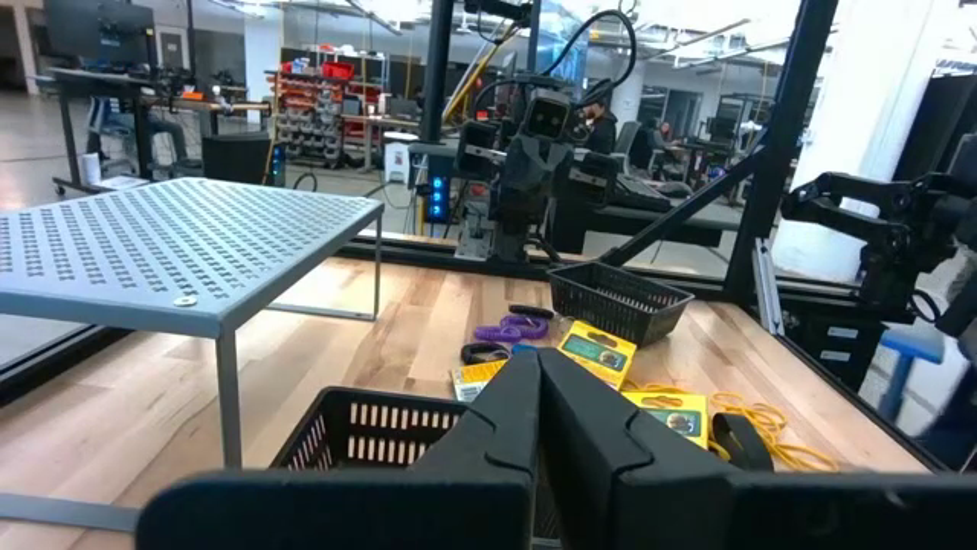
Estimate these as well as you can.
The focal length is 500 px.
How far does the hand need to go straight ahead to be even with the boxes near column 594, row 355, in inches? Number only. 13.5
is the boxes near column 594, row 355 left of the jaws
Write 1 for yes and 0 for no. 0
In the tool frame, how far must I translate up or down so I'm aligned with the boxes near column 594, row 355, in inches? down: 7.2
